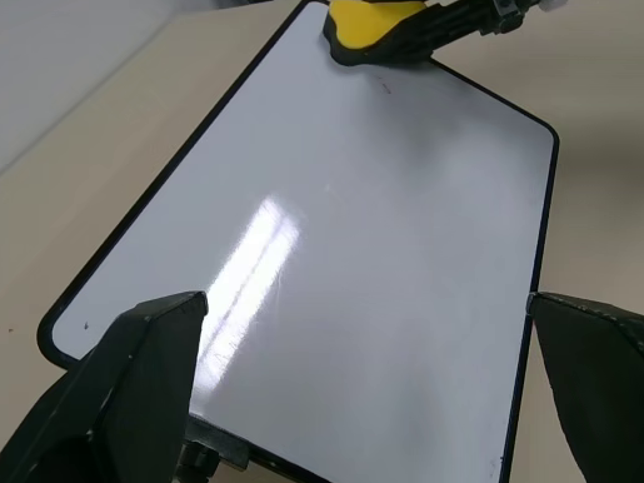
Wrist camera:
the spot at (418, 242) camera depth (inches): 9.8
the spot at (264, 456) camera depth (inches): 6.9
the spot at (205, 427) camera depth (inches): 6.7
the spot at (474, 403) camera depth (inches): 8.4
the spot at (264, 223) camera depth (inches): 8.8
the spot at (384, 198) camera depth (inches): 10.1
